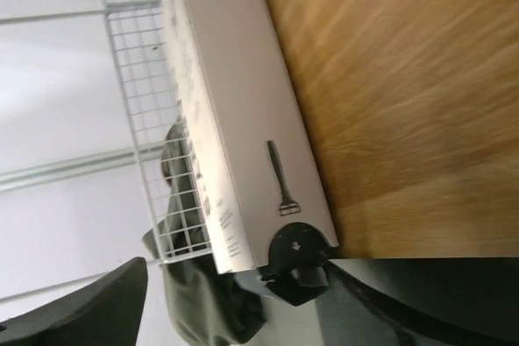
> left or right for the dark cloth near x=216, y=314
left
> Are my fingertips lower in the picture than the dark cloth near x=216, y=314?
no
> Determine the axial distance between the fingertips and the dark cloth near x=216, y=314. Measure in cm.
6
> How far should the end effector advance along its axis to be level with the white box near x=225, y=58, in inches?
2
